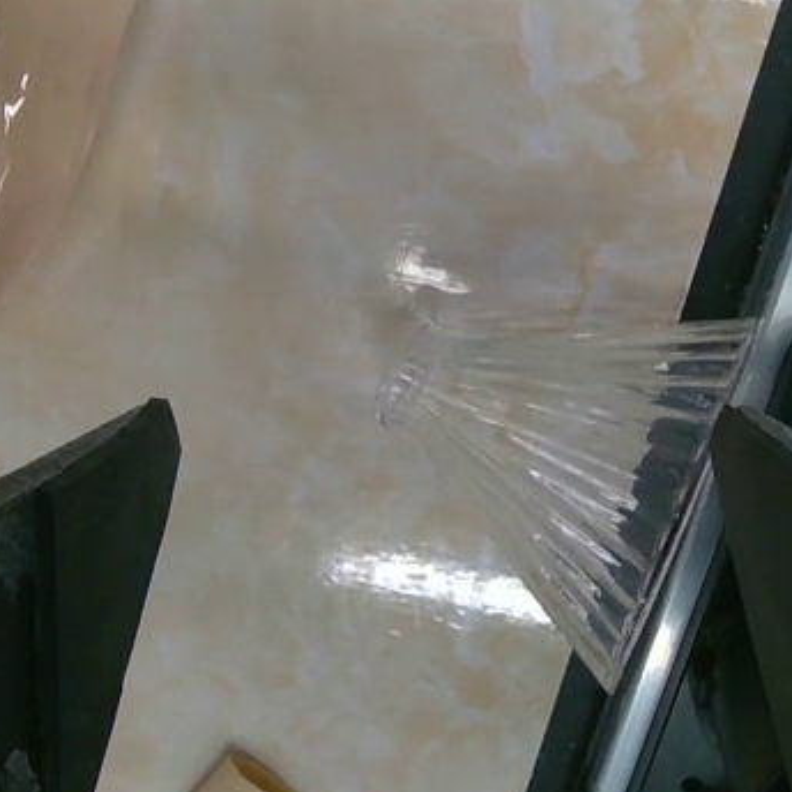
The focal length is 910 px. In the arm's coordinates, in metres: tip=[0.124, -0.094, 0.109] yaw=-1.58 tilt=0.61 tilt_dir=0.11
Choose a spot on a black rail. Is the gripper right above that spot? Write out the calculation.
Black rail: pixel (779, 201)
Going straight down, the gripper lands at: (480, 276)
Gap right in the image ≈ 0.081 m
Gap up in the image ≈ 0.022 m
Image right, in the arm's axes = (cos(yaw), sin(yaw)) = (cos(-1.58), sin(-1.58)) = (-0.009, -1.000)
Image up, in the arm's axes = (-sin(yaw), cos(yaw)) = (1.000, -0.009)
Move = gap right · image right + gap up · image up = 0.081 · (-0.009, -1.000) + 0.022 · (1.000, -0.009) = (0.021, -0.081) m
New position = tip + move = (0.124, -0.094) + (0.021, -0.081) = (0.145, -0.175) m
Distance to move = √(0.021² + (-0.081)²) = 0.084 m
Lined up (within 0.02 m)? 0.084 ≥ 0.02, so no
